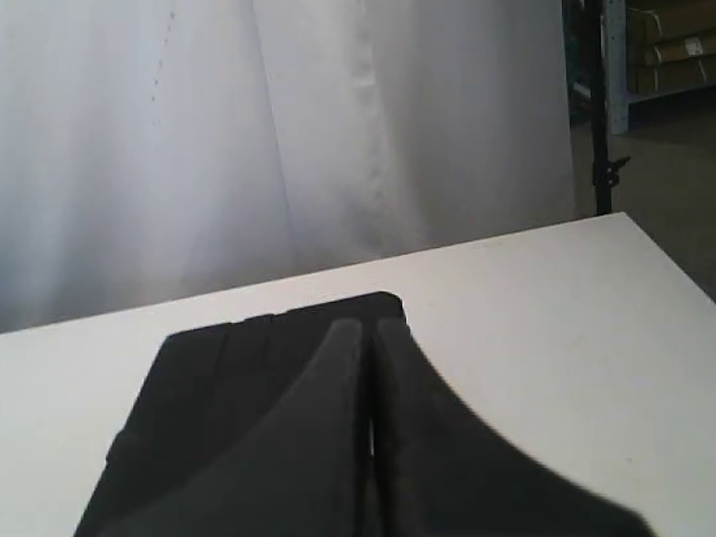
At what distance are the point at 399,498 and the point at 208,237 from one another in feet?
2.761

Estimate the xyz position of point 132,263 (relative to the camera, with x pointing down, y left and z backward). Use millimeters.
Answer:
(-8, 314, -903)

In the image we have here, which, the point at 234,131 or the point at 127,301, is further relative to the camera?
the point at 127,301

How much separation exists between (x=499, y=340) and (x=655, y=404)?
13.8cm

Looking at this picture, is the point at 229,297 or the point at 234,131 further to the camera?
the point at 234,131

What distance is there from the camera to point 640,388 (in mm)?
489

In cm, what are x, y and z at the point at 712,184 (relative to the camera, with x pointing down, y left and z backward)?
(-28.5, -120.1, -218.4)

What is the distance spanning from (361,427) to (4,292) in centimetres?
96.3

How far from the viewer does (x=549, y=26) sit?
82.0 cm

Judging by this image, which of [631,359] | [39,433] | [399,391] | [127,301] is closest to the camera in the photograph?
[399,391]

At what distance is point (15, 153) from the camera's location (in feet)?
2.751

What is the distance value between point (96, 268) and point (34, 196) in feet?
0.409

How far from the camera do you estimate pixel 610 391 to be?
493mm

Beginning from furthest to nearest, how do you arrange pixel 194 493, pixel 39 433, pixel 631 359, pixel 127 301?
1. pixel 127 301
2. pixel 39 433
3. pixel 631 359
4. pixel 194 493

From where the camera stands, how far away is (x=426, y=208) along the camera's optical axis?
867mm

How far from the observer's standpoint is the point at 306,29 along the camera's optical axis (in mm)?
762

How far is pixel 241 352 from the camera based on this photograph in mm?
535

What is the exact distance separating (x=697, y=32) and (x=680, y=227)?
109.5 centimetres

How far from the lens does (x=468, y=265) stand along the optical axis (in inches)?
27.42

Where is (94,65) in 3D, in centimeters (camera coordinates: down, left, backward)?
(-25.5, 33.1, -80.1)

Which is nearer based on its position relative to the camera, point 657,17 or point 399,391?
point 399,391

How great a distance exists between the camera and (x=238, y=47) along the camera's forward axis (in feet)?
2.562

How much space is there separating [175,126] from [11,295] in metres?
0.351
